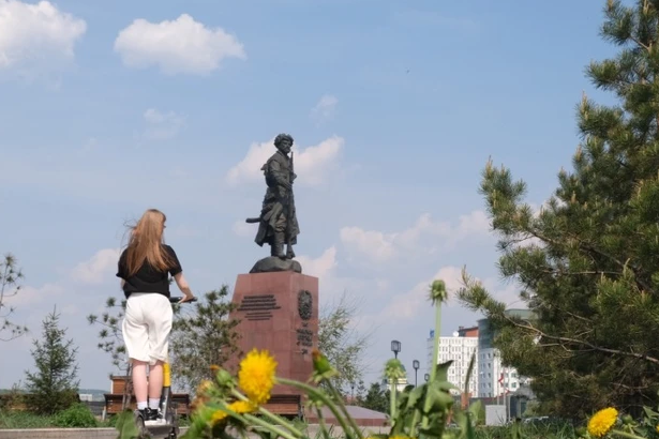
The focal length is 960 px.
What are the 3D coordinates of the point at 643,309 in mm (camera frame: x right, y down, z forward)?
(3021, 870, 9197)

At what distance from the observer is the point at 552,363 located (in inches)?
499

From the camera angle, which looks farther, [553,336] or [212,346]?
[212,346]

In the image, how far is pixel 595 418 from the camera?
199cm

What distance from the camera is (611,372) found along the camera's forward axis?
13275mm

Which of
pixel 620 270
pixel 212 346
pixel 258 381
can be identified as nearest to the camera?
pixel 258 381

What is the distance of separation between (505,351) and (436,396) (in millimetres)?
11544

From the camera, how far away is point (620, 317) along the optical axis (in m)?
9.53

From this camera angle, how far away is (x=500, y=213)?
1247 cm

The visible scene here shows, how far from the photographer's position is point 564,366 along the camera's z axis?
13608 mm

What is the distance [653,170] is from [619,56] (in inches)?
77.0

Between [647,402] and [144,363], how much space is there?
30.6 feet

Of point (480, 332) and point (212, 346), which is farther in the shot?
point (212, 346)

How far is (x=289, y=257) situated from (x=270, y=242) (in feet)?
1.76

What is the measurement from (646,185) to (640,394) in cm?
513

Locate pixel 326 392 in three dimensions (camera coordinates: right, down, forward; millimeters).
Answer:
(-6, 305, 1686)

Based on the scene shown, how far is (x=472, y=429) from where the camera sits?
4.71 feet

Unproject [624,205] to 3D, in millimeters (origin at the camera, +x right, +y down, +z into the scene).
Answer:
(4027, -197, 13131)

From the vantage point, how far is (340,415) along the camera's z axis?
1423 mm

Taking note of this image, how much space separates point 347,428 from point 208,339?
16.7 m

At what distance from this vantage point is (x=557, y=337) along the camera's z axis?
478 inches

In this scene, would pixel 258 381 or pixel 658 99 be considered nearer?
pixel 258 381

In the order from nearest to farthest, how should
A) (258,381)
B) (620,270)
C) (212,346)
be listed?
(258,381) < (620,270) < (212,346)
